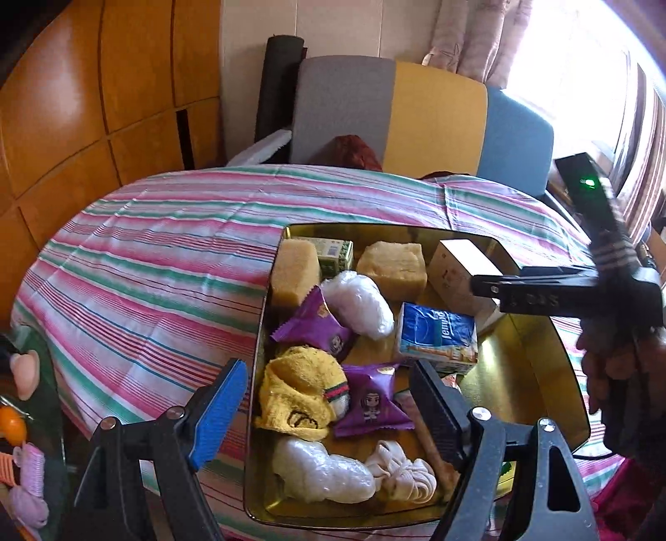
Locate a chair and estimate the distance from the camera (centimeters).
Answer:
(433,121), 74.9 centimeters

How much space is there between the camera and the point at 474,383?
20.4cm

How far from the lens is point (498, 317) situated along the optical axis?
21.9cm

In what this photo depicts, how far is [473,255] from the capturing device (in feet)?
0.794

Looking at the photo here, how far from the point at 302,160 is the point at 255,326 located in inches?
35.69

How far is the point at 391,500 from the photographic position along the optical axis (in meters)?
0.135

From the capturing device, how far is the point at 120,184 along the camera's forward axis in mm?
618

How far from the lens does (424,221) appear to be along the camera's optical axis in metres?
0.386

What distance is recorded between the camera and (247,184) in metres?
0.465

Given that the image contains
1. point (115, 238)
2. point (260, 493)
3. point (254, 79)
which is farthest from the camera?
point (254, 79)

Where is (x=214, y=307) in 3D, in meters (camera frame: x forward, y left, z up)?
(0.258, 0.122, -0.018)

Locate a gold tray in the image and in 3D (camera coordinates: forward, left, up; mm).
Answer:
[525,375], at (204, -213, -91)

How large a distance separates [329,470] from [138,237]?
1.450 ft

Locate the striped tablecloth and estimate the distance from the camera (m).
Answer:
(158, 266), 0.299 m

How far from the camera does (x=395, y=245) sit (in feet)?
0.878

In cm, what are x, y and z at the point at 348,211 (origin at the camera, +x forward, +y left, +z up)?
(39.7, -3.4, 12.7)

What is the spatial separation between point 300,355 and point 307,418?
4.0 cm

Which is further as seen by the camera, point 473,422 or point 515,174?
point 515,174

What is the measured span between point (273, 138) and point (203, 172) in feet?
1.287

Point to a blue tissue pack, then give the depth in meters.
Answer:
(437, 337), 0.199 meters

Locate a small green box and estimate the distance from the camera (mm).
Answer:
[335,254], 258 mm

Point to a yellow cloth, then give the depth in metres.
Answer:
(300,391), 0.149 metres

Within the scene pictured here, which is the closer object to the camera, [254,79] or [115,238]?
[115,238]
